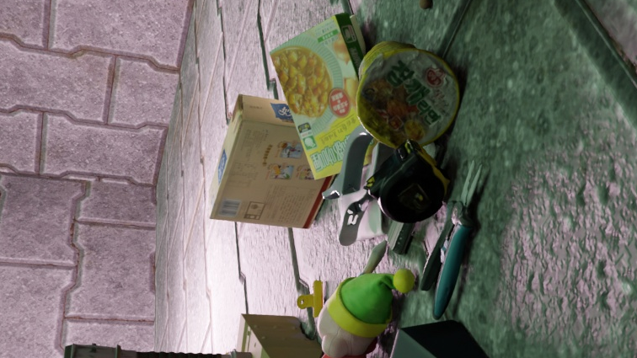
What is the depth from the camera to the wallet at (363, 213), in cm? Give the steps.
Edge pixels: (365, 187), (364, 240)
True span across the line of sight ≈ 6.1 cm
Apparent span = √((365 − 364)² + (240 − 187)²) = 53 px
Focal length ≈ 770 px
Distance = focal length × true span ÷ apparent span = 770 × 6.1 ÷ 53 = 88.6 cm
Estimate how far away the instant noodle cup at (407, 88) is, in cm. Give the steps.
Edge pixels: (395, 41), (395, 148)
True span across the line of sight ≈ 10.6 cm
Apparent span = 148 − 41 = 107 px
Distance = focal length × true span ÷ apparent span = 770 × 10.6 ÷ 107 = 76.3 cm
